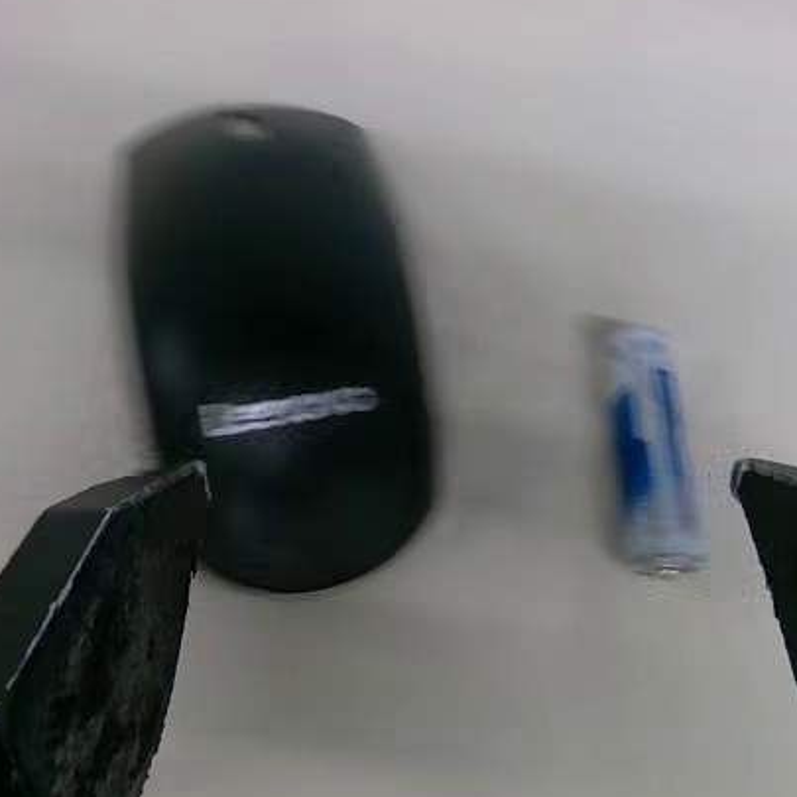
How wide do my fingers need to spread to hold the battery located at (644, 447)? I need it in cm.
about 1.6 cm
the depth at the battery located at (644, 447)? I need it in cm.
about 15.6 cm
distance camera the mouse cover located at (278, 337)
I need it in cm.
about 13.5 cm
